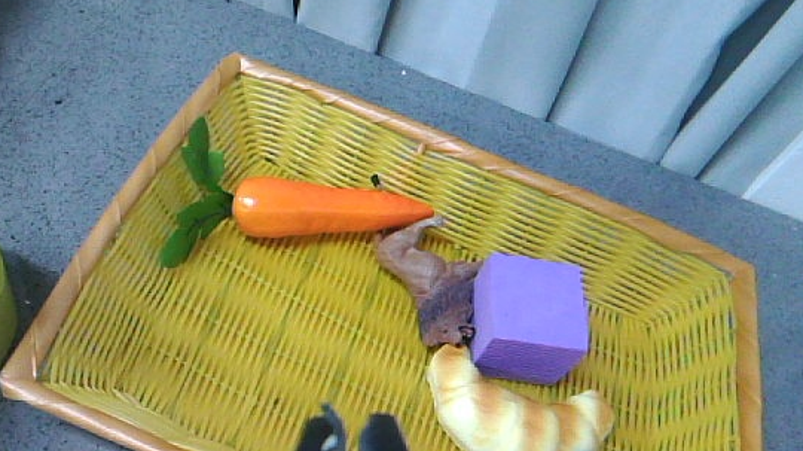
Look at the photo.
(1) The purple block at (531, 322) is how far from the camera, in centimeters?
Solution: Close to 43.7 cm.
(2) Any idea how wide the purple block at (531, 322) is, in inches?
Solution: It measures about 2.7 in.
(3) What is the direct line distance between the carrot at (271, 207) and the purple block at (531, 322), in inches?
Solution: Somewhere around 7.1 in.
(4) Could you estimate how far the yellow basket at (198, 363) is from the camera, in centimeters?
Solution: Looks like 43.9 cm.
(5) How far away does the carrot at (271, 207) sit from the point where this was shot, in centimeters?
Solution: Approximately 47.4 cm.
